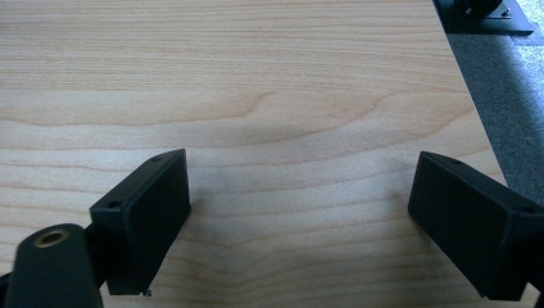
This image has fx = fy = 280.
Prompt: Quick one: depth of the spot at pixel <454, 229>?
a) 2.8 inches
b) 1.1 inches
c) 0.6 inches
d) 1.7 inches
Response: a) 2.8 inches

Prompt: Say the depth of the spot at pixel <254, 281>.
a) 3.7 inches
b) 6.1 inches
Response: a) 3.7 inches

Prompt: camera to the spot at pixel <433, 86> distance pls
a) 23.3 inches
b) 49.7 inches
c) 10.9 inches
d) 5.1 inches
Response: d) 5.1 inches

Prompt: Can you tell if the spot at pixel <258, 288> is closer to the camera than the spot at pixel <503, 195>?
a) Yes
b) No
Response: b) No

Prompt: Please tell me the depth of the spot at pixel <484, 25> as seen from the camera.
a) 79.6 inches
b) 24.8 inches
c) 142.8 inches
d) 44.4 inches
Response: d) 44.4 inches

Prompt: What's the distance from my viewpoint to the spot at pixel <368, 87>?
a) 5.1 inches
b) 2.4 inches
Response: a) 5.1 inches

Prompt: Now find how far the spot at pixel <503, 195> is from the spot at pixel <484, 25>.
a) 31.5 inches
b) 56.9 inches
Response: b) 56.9 inches

